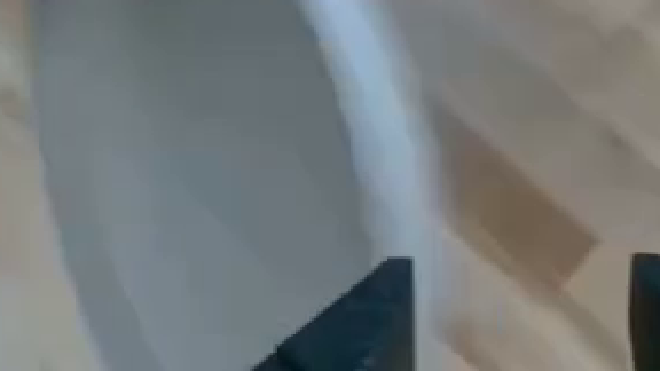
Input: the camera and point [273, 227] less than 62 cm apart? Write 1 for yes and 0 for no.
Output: 1
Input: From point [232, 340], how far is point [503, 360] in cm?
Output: 15.5 cm
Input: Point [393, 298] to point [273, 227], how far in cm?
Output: 33.6 cm
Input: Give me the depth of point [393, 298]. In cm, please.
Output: 8.8 cm
